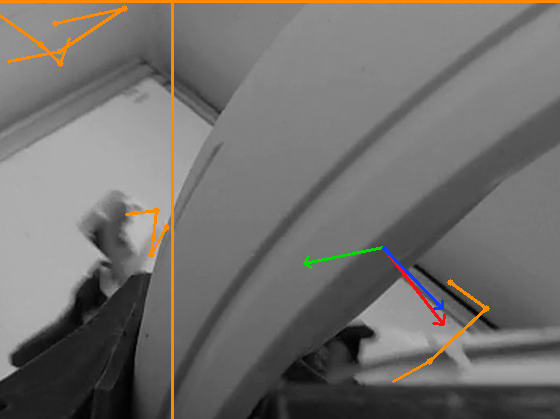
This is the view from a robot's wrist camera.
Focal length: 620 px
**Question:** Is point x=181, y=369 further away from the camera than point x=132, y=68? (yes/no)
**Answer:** no

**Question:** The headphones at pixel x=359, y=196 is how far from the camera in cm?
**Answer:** 6.5 cm

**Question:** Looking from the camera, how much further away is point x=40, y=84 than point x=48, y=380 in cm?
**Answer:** 78.6 cm

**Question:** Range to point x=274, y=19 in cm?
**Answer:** 85.4 cm

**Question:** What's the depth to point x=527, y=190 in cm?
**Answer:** 77.9 cm

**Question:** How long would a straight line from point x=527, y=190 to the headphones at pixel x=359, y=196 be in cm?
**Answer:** 76.9 cm

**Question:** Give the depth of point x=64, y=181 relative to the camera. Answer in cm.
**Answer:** 80.5 cm

